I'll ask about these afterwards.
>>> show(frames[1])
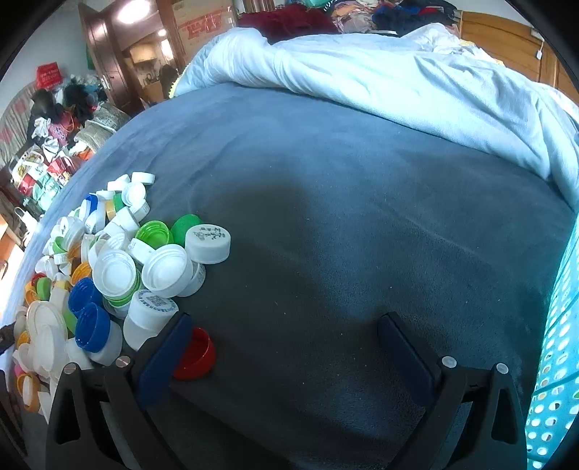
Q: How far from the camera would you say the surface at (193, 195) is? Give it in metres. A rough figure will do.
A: ~0.20 meters
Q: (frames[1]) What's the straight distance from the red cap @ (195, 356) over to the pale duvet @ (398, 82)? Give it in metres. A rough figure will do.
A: ~0.44 meters
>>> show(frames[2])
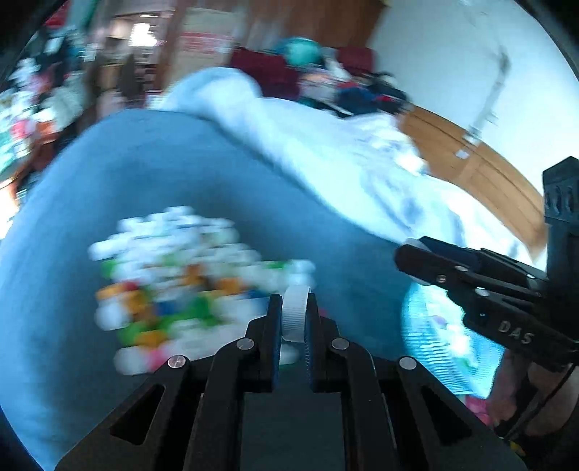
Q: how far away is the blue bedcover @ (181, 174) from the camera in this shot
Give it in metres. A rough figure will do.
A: ~0.50 meters
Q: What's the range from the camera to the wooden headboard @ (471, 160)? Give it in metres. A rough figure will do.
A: ~1.00 meters
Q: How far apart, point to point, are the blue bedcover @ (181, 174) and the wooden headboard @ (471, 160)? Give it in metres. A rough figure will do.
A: ~1.58 meters
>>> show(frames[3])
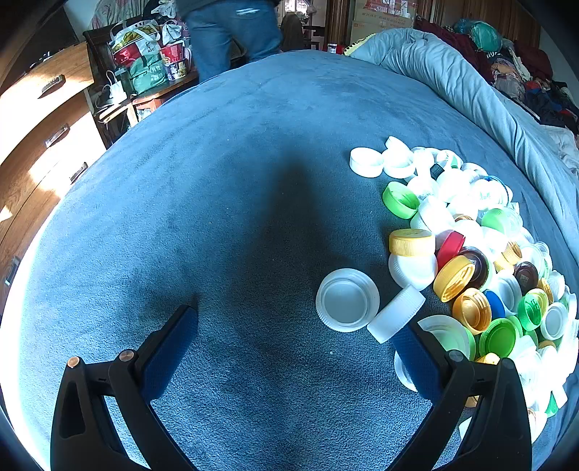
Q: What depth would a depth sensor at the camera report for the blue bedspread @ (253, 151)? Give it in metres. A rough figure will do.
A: ~0.19 meters
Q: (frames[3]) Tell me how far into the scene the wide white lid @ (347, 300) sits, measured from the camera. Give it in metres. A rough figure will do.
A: ~0.11 meters
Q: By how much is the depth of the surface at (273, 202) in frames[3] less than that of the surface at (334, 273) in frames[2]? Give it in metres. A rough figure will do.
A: 0.27 meters
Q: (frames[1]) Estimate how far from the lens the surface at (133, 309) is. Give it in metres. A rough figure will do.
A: ~0.10 meters
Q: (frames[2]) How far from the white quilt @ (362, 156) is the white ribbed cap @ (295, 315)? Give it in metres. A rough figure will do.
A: ~0.89 meters
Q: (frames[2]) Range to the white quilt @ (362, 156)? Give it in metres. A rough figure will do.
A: ~0.84 meters
